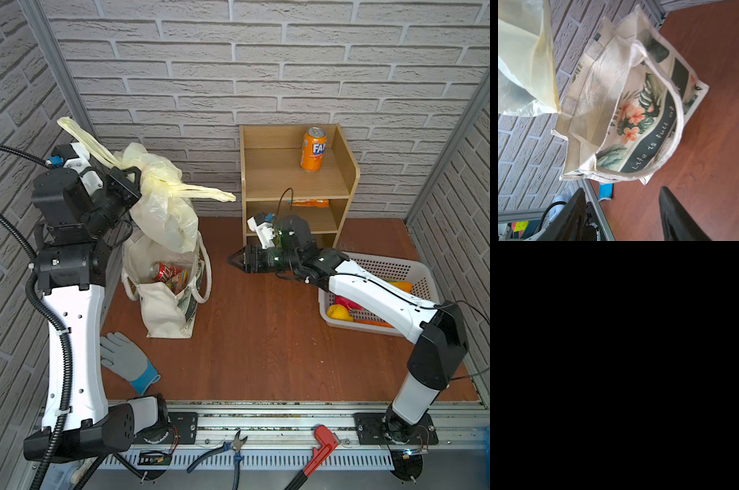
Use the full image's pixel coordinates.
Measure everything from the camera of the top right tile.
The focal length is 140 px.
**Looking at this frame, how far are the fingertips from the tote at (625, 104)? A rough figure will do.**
0.12 m

